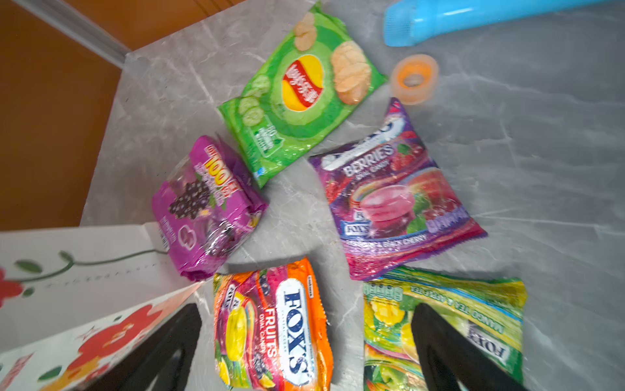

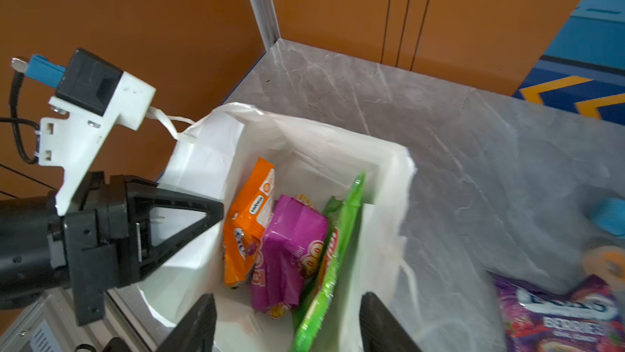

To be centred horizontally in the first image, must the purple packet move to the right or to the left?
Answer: Right.
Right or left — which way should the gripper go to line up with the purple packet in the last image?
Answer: Right.
